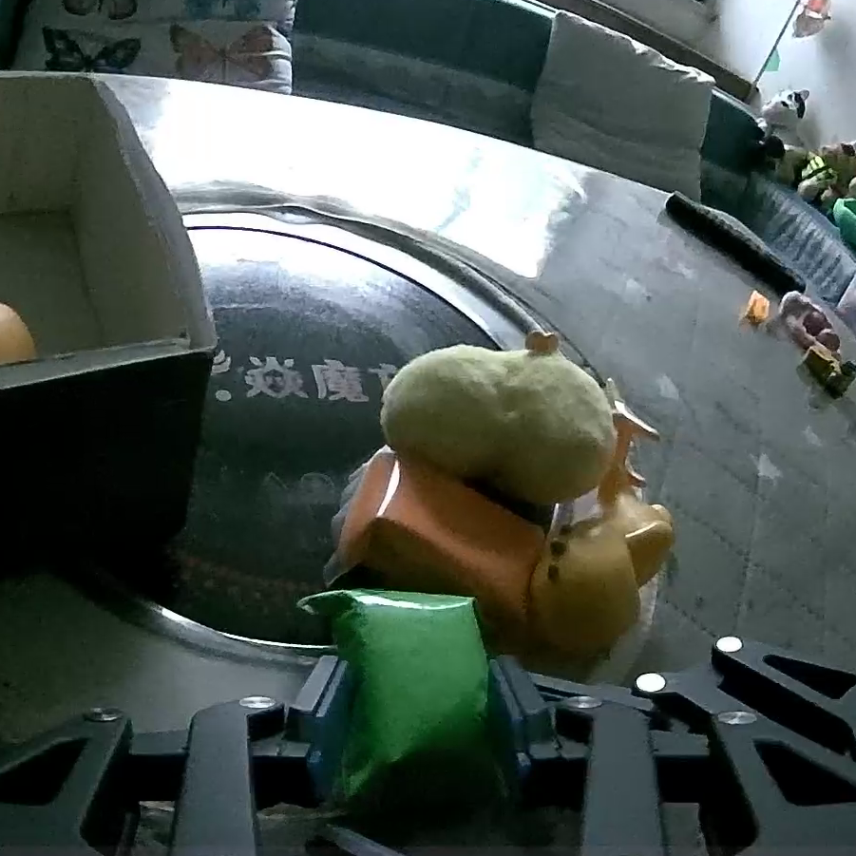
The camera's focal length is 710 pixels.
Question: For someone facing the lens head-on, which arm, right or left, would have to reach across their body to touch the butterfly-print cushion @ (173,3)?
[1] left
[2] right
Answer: [1]

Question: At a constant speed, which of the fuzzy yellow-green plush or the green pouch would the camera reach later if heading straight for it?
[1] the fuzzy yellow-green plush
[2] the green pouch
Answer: [1]

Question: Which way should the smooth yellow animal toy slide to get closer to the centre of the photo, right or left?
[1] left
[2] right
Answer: [1]

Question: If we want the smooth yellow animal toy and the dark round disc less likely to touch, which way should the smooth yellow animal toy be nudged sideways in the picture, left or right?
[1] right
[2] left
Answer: [1]

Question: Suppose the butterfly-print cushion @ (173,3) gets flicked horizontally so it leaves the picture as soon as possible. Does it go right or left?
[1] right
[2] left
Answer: [2]

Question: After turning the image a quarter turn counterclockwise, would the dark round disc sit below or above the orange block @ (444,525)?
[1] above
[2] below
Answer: [2]

